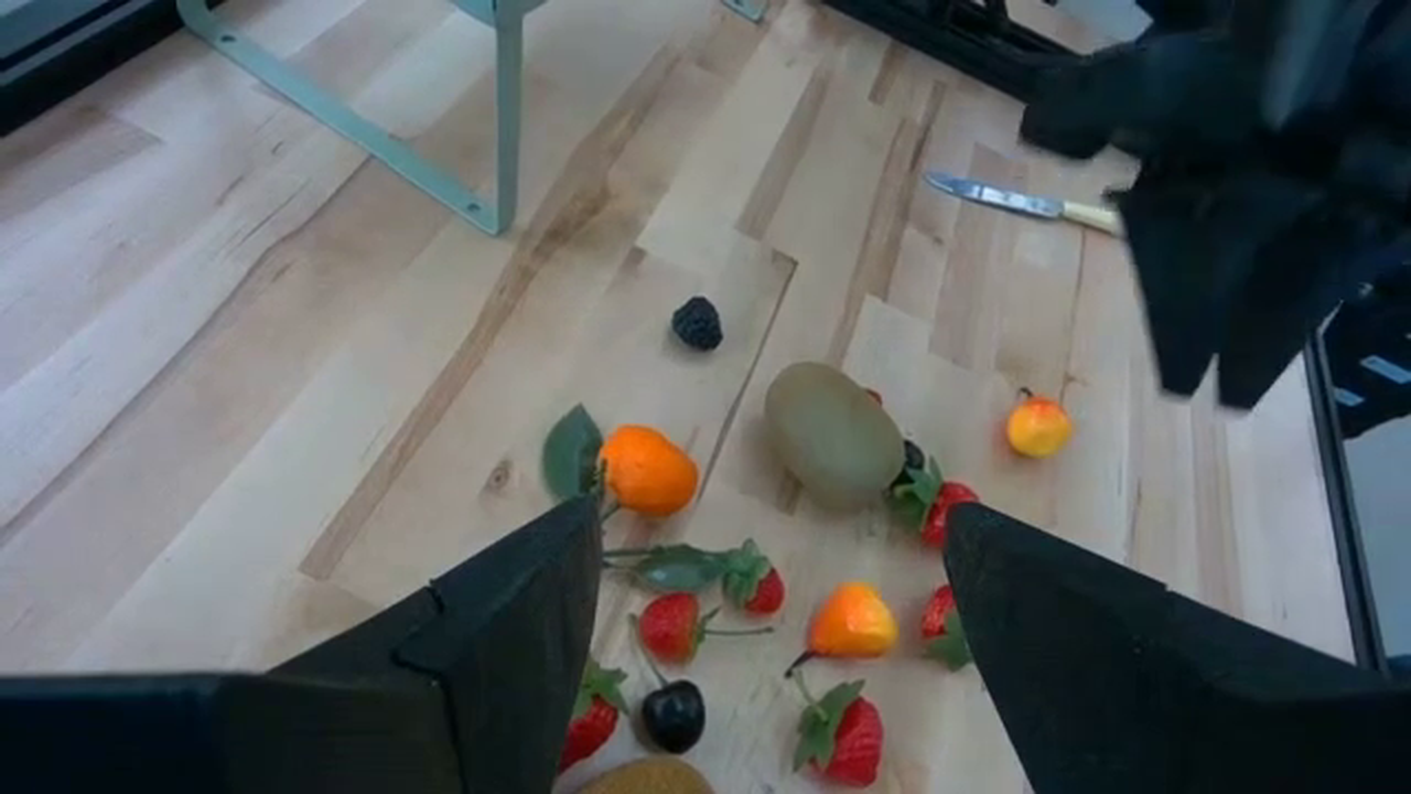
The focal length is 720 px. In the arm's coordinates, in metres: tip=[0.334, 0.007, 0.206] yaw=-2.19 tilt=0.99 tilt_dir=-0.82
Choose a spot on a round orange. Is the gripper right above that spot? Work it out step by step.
Round orange: at (649, 466)
Going straight down, the gripper lands at: (595, 738)
Error right in the picture ≈ 0.008 m
Error up in the picture ≈ 0.097 m
Picture right, in the arm's axes = (cos(yaw), sin(yaw)) = (cos(-2.19), sin(-2.19)) = (-0.580, -0.814)
Picture up, in the arm's axes = (-sin(yaw), cos(yaw)) = (0.814, -0.580)
Move = error right × picture right + error up × picture up = 0.008 × (-0.580, -0.814) + 0.097 × (0.814, -0.580) = (0.074, -0.063) m
Target = tip + move = (0.334, 0.007) + (0.074, -0.063) = (0.408, -0.056) m
Distance to move = √(0.074² + (-0.063)²) = 0.097 m
Lined up (within 0.02 m)? 0.097 ≥ 0.02, so no
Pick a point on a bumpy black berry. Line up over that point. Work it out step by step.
Bumpy black berry: at (697, 318)
Going straight down, the gripper lands at: (595, 738)
Error right in the picture ≈ 0.031 m
Error up in the picture ≈ 0.193 m
Picture right, in the arm's axes = (cos(yaw), sin(yaw)) = (cos(-2.19), sin(-2.19)) = (-0.580, -0.814)
Picture up, in the arm's axes = (-sin(yaw), cos(yaw)) = (0.814, -0.580)
Move = error right × picture right + error up × picture up = 0.031 × (-0.580, -0.814) + 0.193 × (0.814, -0.580) = (0.139, -0.137) m
Target = tip + move = (0.334, 0.007) + (0.139, -0.137) = (0.473, -0.130) m
Distance to move = √(0.139² + (-0.137)²) = 0.195 m
Lined up already (within 0.02 m)? 0.195 ≥ 0.02, so no
